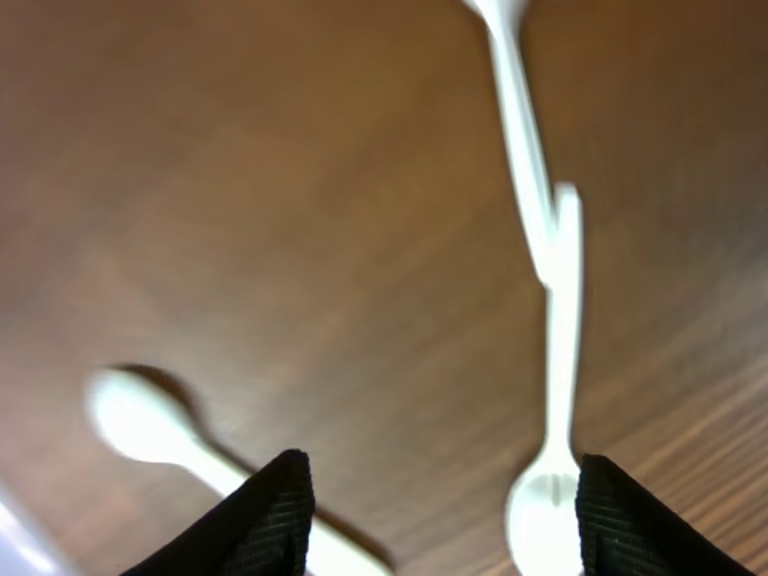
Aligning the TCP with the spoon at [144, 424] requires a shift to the left.
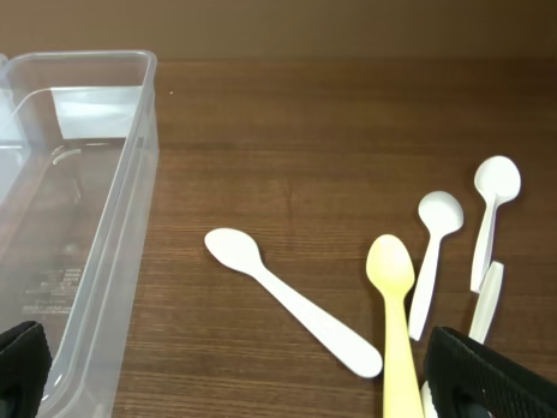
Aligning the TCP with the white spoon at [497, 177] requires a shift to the right.
